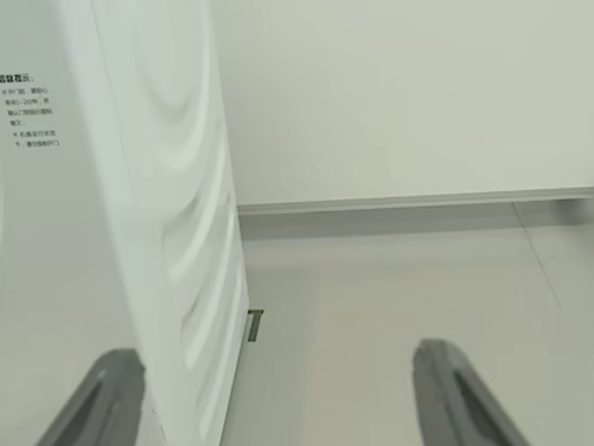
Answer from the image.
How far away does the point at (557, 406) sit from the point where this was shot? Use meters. 0.797 meters
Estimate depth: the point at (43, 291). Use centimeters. 49.2 centimeters
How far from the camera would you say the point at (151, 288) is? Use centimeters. 53.8 centimeters
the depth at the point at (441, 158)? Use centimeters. 112.6 centimeters
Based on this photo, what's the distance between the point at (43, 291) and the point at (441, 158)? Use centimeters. 77.1 centimeters
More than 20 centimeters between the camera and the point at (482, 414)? no
